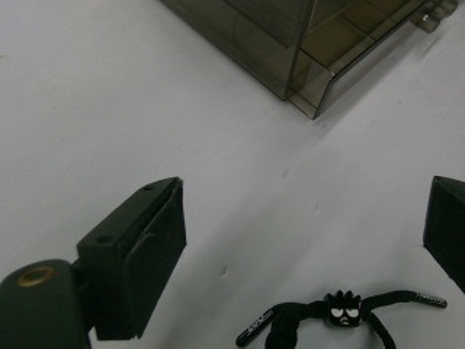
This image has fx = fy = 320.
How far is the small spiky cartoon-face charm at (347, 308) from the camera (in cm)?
12.4
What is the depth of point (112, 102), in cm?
15.6
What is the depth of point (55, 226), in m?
0.128
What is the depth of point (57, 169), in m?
0.138
